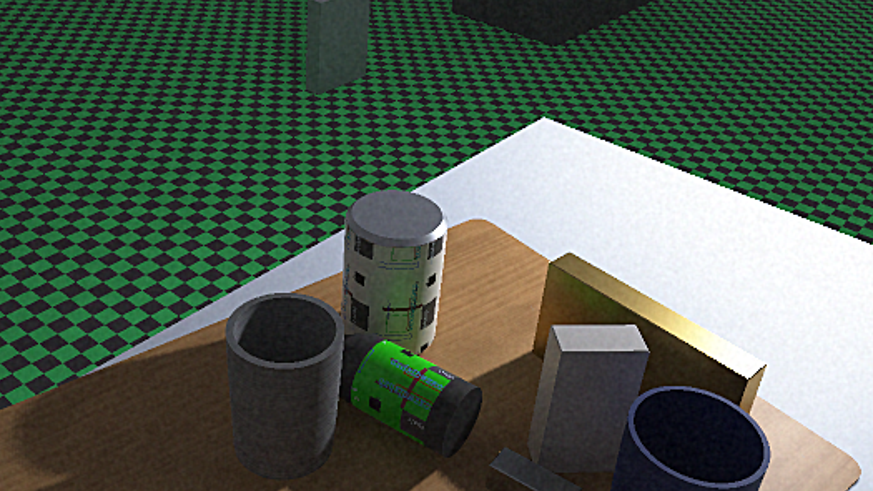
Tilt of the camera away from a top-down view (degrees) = 56
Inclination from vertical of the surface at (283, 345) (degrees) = 2
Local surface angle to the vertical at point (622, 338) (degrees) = 90
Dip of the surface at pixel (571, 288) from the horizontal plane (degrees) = 89
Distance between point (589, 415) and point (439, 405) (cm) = 9.4
